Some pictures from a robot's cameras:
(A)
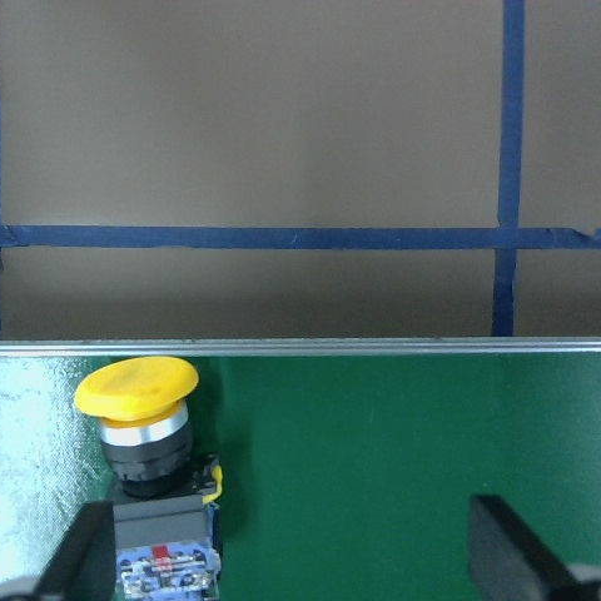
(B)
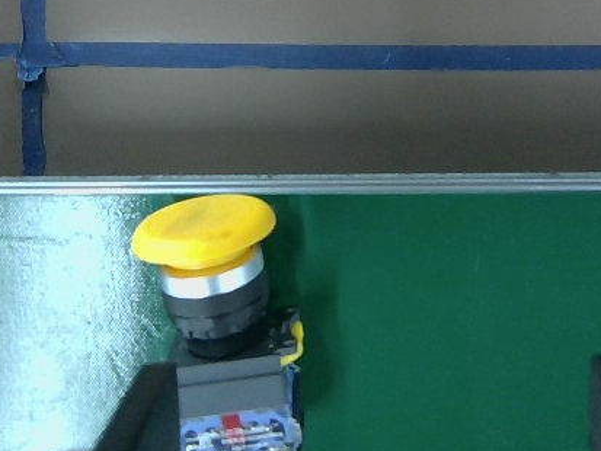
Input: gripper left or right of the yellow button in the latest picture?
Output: right
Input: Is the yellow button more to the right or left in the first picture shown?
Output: left
